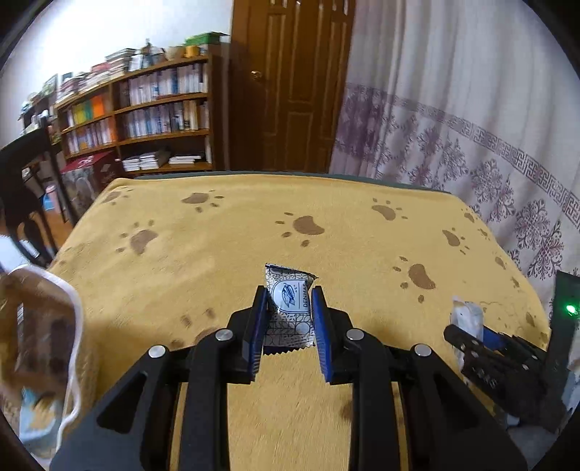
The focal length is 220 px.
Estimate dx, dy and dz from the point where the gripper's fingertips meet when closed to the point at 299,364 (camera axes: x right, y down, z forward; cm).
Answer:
(1.0, 7.0, 3.2)

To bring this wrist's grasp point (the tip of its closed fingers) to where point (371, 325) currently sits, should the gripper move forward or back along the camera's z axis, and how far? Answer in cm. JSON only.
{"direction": "forward", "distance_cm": 6.3}

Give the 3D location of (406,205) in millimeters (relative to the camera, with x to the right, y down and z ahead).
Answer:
(219, -59, 370)

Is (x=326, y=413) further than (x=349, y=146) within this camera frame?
No

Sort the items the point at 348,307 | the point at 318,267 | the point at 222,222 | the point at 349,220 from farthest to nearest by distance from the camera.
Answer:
the point at 349,220 > the point at 222,222 > the point at 318,267 > the point at 348,307

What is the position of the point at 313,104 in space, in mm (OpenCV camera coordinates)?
(179, -931, 1358)

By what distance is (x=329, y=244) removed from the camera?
27.5 cm

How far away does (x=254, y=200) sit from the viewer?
33.4cm

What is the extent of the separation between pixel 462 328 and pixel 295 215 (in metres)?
0.255

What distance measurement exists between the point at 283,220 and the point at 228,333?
239 millimetres

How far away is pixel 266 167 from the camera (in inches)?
65.77

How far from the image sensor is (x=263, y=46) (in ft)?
3.509

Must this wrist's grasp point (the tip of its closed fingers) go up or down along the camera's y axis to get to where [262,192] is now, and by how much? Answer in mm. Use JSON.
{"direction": "up", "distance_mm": 106}

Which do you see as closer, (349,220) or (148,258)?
(148,258)

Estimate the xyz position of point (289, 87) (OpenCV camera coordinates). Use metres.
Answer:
(0.009, -1.027, 1.278)

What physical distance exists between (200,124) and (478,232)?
1.525m

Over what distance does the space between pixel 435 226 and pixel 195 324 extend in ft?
1.269

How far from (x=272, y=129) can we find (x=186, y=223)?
1.424m

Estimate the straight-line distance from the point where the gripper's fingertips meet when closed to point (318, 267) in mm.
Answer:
119

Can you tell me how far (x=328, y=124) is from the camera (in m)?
1.449

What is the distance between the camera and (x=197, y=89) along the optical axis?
1110mm

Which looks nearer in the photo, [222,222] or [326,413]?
[326,413]

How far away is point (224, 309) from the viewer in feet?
0.640

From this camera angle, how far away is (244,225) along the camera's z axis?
0.287 m

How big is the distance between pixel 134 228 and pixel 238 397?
24.7cm

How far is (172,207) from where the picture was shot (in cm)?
29.9

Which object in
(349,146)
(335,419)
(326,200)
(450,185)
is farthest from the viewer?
(349,146)
